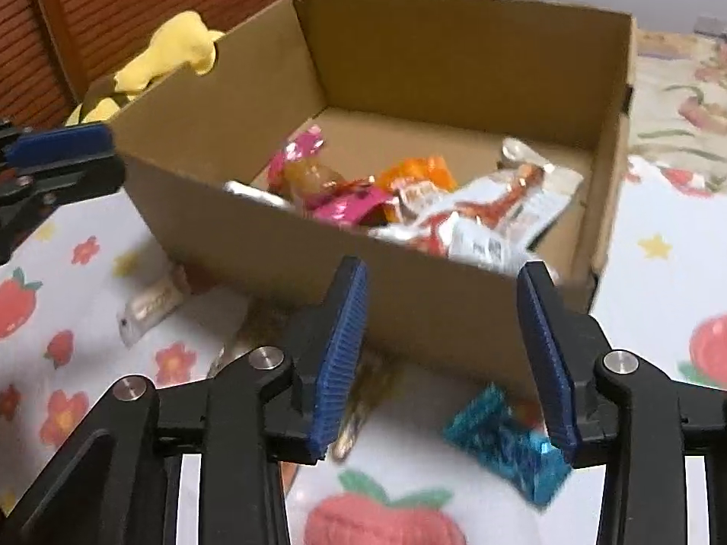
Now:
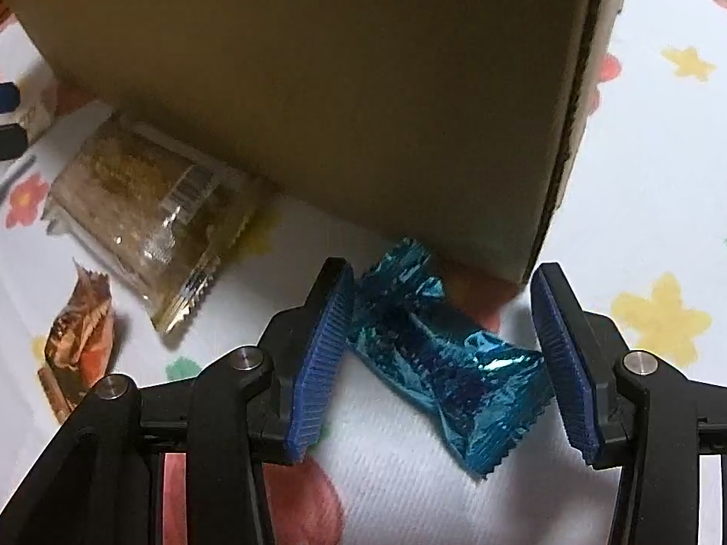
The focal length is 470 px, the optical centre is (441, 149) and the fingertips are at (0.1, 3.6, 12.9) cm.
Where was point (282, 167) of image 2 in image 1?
[398, 342]
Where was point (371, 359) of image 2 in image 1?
[477, 455]
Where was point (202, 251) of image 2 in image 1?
[358, 403]
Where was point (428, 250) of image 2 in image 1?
[501, 390]
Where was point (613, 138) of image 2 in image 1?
[605, 310]
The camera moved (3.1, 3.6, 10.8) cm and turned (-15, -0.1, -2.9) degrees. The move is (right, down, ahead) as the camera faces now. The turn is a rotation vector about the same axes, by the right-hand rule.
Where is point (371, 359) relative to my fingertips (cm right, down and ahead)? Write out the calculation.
In image 1: (477, 455)
Lens distortion: too large to triangulate
Depth by eye ≈ 12.0 cm
Right of the camera ≈ -1.9 cm
Down from the camera ≈ 5.8 cm
From the fingertips = (right, down, depth) - fingertips = (-1.9, 5.8, 12.0) - (0.1, 3.6, 12.9) = (-2.0, 2.2, -0.9) cm
If I closed now, would that point be between the fingertips? no
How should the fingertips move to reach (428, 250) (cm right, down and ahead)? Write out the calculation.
In image 1: (501, 390)
Lens distortion: too large to triangulate
Depth by eye ≈ 13.9 cm
Right of the camera = (x - centre x) * depth / focal length = (428 - 441) * 13.9 / 470 = -0.4 cm
Down from the camera = (y - centre y) * depth / focal length = (250 - 149) * 13.9 / 470 = 3.0 cm
From the fingertips = (right, down, depth) - fingertips = (-0.4, 3.0, 13.9) - (0.1, 3.6, 12.9) = (-0.5, -0.6, 1.0) cm
If I closed now, would that point be between the fingertips? maybe
